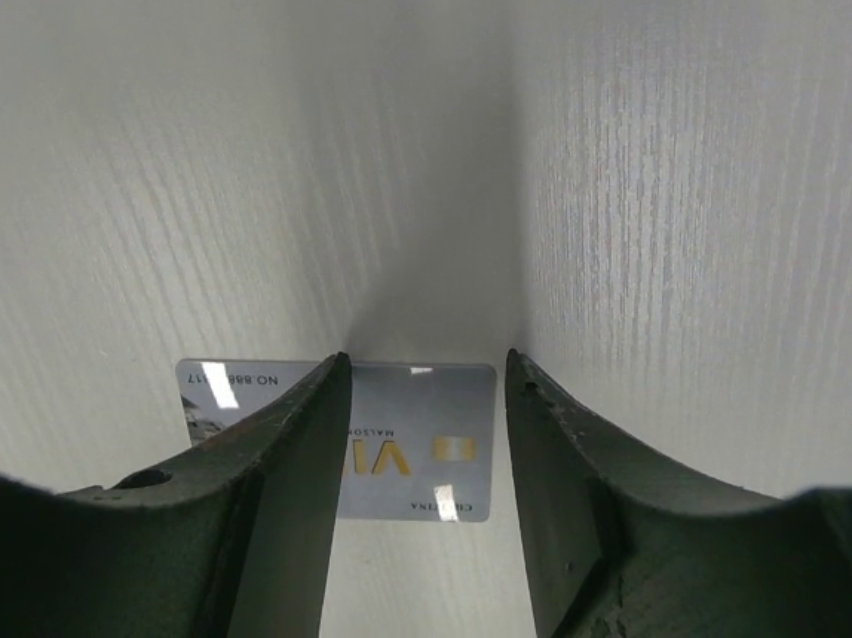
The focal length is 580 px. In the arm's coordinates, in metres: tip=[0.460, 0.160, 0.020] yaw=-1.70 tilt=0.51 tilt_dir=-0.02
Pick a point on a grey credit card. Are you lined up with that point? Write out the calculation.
Grey credit card: at (417, 460)
Where the gripper would land: (427, 364)
Gap right in the image ≈ -0.003 m
Gap up in the image ≈ -0.032 m
Image right, in the arm's axes = (cos(yaw), sin(yaw)) = (cos(-1.70), sin(-1.70)) = (-0.129, -0.992)
Image up, in the arm's axes = (-sin(yaw), cos(yaw)) = (0.992, -0.129)
Move = gap right · image right + gap up · image up = -0.003 · (-0.129, -0.992) + (-0.032) · (0.992, -0.129) = (-0.031, 0.007) m
New position = tip + move = (0.460, 0.160) + (-0.031, 0.007) = (0.429, 0.167) m
Distance to move = √((-0.031)² + 0.007²) = 0.032 m
Lined up (within 0.02 m)? 0.032 ≥ 0.02, so no
